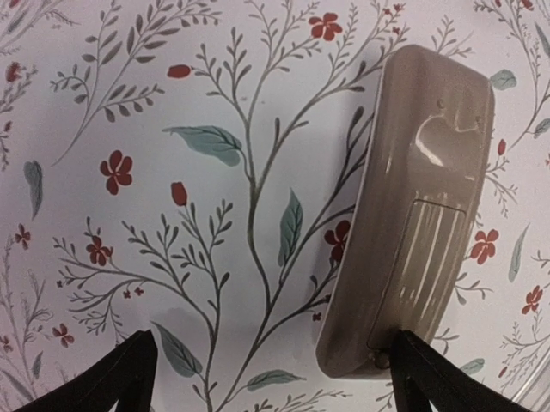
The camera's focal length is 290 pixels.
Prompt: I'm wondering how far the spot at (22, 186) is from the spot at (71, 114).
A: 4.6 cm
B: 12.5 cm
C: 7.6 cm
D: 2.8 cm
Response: A: 4.6 cm

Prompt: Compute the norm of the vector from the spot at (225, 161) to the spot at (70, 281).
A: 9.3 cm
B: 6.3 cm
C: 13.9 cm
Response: A: 9.3 cm

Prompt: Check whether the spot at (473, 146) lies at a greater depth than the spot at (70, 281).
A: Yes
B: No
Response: B: No

